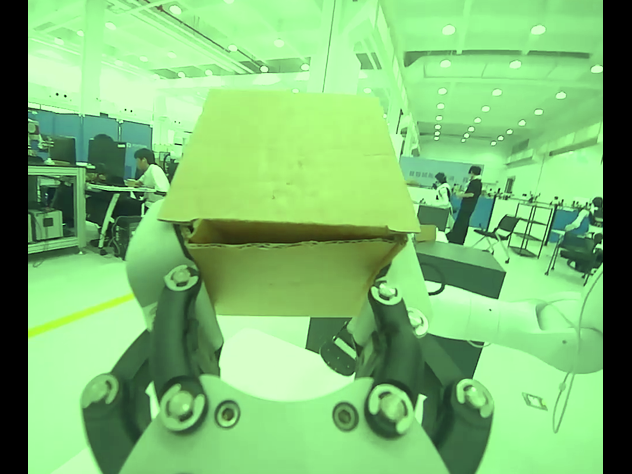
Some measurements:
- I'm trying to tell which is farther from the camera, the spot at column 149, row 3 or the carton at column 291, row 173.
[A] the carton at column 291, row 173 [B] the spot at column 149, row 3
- B
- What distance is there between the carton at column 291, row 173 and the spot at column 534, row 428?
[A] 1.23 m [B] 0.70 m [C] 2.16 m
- C
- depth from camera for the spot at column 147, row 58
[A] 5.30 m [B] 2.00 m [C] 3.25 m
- A
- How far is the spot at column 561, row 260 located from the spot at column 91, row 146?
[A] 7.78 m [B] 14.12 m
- A
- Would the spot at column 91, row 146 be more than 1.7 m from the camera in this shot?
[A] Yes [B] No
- A
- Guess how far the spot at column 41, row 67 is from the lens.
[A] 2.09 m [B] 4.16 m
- B
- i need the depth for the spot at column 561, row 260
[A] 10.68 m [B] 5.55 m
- B
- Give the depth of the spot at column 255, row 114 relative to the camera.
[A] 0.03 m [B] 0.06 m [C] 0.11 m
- C
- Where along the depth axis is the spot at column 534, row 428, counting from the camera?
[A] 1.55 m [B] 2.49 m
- A
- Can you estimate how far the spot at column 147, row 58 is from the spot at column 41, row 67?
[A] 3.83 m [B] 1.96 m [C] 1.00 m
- B
